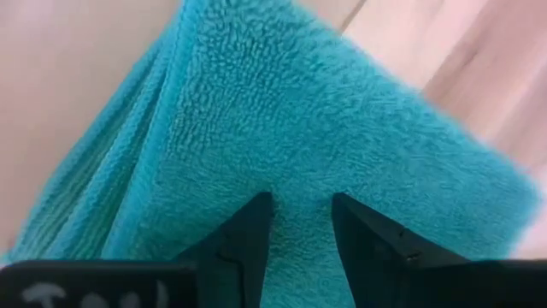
1. How far back from the lens is the folded teal towel located at column 300, row 184?
Options: 4.4 inches | 2.2 inches
4.4 inches
